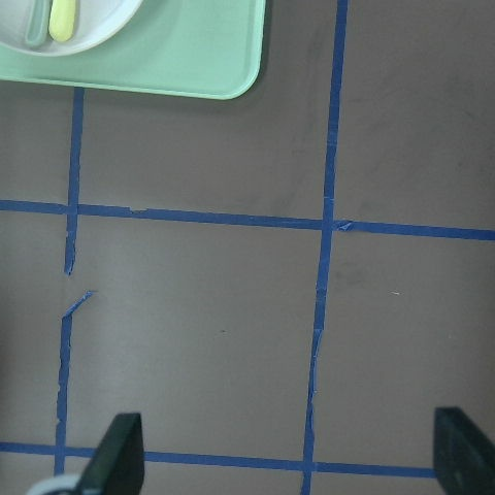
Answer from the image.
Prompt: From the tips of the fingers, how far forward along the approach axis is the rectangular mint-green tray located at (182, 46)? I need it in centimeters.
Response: 31.1 centimeters.

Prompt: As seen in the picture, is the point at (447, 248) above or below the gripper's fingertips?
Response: Above.

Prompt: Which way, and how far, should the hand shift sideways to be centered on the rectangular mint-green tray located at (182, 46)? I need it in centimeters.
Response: 7.8 centimeters to the left.

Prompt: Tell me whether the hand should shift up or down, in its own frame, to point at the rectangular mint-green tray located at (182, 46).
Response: Up.

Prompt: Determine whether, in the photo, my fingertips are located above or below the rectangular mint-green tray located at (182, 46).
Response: Below.

